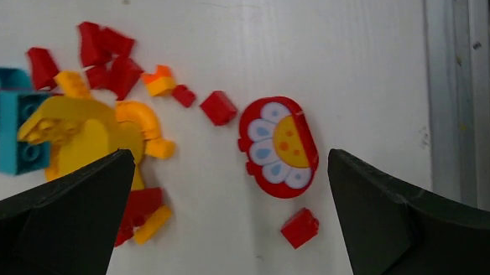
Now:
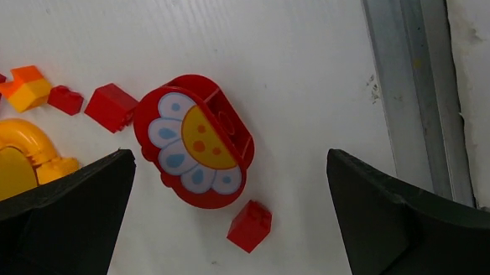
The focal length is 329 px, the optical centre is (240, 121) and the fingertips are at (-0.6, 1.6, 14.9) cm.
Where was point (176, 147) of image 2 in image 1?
[266, 143]
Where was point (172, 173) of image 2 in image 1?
[257, 163]
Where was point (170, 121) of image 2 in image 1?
[267, 123]
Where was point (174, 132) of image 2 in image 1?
[268, 132]
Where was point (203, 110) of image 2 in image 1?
[294, 119]
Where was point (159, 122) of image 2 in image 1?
[259, 122]
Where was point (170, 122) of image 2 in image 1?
[267, 124]
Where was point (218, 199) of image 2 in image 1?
[287, 191]
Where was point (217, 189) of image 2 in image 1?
[288, 183]
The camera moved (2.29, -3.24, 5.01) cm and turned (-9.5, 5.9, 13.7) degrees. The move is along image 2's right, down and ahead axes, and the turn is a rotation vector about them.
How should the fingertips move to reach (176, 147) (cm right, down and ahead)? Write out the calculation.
In image 1: (266, 143)
Lens distortion: small
With the camera's turn undone = (266, 143) rotated by (9.5, -5.9, -13.7) degrees = (230, 86)
Disparity in y = 86 - 147 = -61 px
Pixels from centre = 86 - 121 = -35 px
Depth = (focal length * move down - pixels from centre * move ahead) / disparity = (329 * (-3.24) - (-35) * 5.01) / (-61) = (-1065.96 - (-175.35)) / (-61) = -890.61 / (-61) = 14.6 cm
Right of the camera = (x - centre x) * depth / focal length = (176 - 240) * 14.6 / 329 = -2.8 cm
Down from the camera = (y - centre y) * depth / focal length = (147 - 121) * 14.6 / 329 = 1.2 cm
Offset = (right, down, depth) - fingertips = (-2.8, 1.2, 14.6) - (-0.6, 1.6, 14.9) = (-2.2, -0.4, -0.3) cm
Between the fingers? maybe
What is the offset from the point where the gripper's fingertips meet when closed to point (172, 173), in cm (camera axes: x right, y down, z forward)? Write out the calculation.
In image 1: (257, 163)
Lens distortion: small
With the camera's turn undone = (257, 163) rotated by (9.5, -5.9, -13.7) degrees = (226, 108)
Disparity in y = 108 - 173 = -65 px
Pixels from centre = 108 - 121 = -13 px
Depth = (focal length * move down - pixels from centre * move ahead) / disparity = (329 * (-3.24) - (-13) * 5.01) / (-65) = (-1065.96 - (-65.13)) / (-65) = -1000.83 / (-65) = 15.4 cm
Right of the camera = (x - centre x) * depth / focal length = (172 - 240) * 15.4 / 329 = -3.2 cm
Down from the camera = (y - centre y) * depth / focal length = (173 - 121) * 15.4 / 329 = 2.4 cm
Offset = (right, down, depth) - fingertips = (-3.2, 2.4, 15.4) - (-0.6, 1.6, 14.9) = (-2.6, 0.8, 0.5) cm
Between the fingers? maybe
